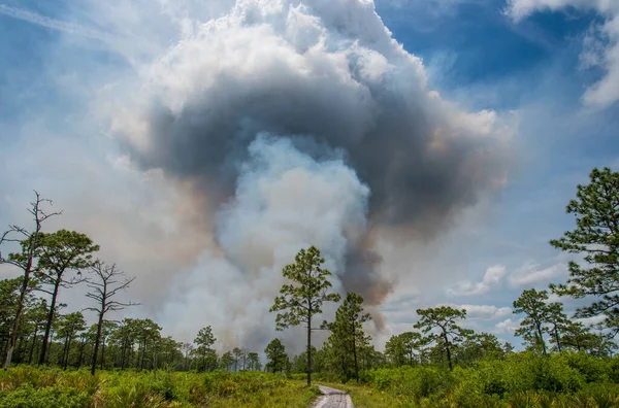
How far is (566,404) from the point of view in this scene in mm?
8711

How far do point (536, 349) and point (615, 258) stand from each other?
14.9 m

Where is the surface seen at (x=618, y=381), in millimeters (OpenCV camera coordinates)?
(14653, 8440, 14523)

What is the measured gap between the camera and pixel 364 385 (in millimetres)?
40656

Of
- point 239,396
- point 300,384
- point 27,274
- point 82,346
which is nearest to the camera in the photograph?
point 239,396

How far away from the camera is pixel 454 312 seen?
45.8m

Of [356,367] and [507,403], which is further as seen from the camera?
[356,367]

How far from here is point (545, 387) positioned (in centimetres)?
1215

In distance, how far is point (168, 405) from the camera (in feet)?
38.3

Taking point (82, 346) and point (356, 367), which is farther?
point (82, 346)

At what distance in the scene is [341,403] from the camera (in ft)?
66.4

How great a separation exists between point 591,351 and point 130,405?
35.3 m

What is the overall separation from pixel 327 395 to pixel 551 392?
18693 millimetres

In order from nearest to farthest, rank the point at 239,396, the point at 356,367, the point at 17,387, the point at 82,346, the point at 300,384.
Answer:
the point at 17,387
the point at 239,396
the point at 300,384
the point at 356,367
the point at 82,346

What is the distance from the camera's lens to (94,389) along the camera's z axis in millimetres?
10508

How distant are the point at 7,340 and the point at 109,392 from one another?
6902cm

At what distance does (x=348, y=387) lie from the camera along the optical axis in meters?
37.7

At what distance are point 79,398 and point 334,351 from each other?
57699 millimetres

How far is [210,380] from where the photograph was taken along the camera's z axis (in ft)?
66.4

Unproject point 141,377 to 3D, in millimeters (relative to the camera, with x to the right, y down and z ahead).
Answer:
(-8793, 9117, 16062)

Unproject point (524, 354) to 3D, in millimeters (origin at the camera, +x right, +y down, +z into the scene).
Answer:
(9691, 6809, 13797)

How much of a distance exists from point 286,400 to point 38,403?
44.4ft
